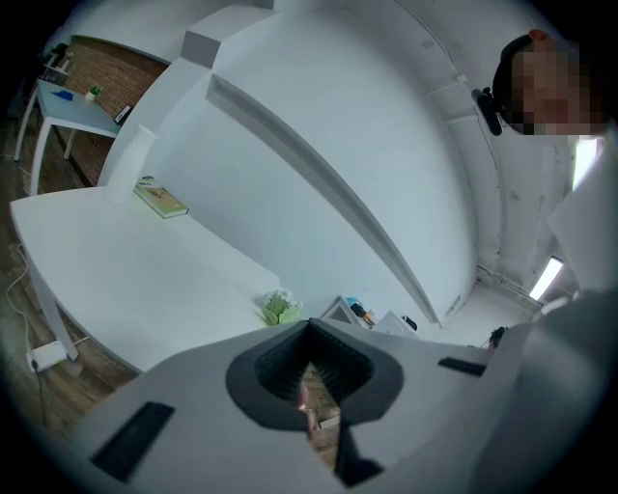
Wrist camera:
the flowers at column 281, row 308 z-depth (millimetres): 420
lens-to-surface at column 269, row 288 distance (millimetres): 616
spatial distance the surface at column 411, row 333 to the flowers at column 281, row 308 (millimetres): 1028
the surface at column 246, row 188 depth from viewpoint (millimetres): 952
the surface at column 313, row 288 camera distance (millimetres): 1368
